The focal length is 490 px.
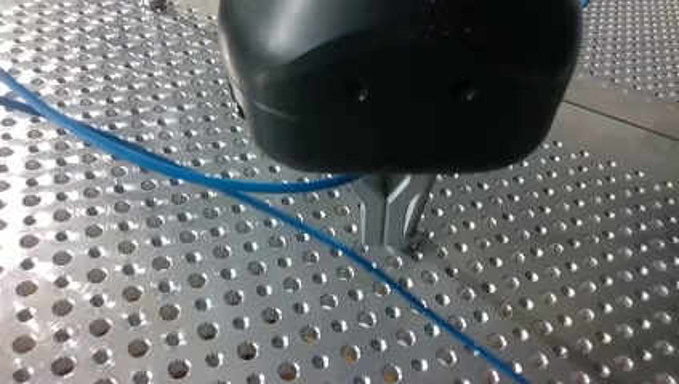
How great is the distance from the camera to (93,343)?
7.97 inches

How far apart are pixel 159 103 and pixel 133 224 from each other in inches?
4.28

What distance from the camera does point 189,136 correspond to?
0.996ft

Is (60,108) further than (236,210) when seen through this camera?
Yes

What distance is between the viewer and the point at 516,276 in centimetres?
26.3

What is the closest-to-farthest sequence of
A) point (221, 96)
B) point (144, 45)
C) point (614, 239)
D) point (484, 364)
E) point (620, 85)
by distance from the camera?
point (484, 364), point (614, 239), point (221, 96), point (144, 45), point (620, 85)

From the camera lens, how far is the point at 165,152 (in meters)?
0.291

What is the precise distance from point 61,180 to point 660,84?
0.502 meters

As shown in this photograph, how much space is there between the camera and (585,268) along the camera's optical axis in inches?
10.82

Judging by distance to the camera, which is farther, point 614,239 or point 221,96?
point 221,96

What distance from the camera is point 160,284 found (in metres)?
0.225

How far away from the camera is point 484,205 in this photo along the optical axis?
30.1 centimetres

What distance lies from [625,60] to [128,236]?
1.590ft

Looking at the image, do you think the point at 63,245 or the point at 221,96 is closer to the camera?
the point at 63,245

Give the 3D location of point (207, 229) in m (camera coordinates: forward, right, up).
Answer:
(0.250, -0.071, -0.012)

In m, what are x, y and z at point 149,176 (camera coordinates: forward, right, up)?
(0.270, -0.108, 0.017)

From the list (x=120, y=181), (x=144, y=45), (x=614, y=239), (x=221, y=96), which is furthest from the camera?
(x=144, y=45)

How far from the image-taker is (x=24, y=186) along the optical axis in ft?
0.829

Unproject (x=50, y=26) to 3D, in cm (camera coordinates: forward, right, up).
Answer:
(37.1, -22.4, 13.8)

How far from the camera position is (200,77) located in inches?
13.81

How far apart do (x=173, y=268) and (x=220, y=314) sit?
3.4 centimetres

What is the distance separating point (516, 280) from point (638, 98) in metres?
0.276

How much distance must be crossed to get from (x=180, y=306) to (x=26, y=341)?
0.199ft
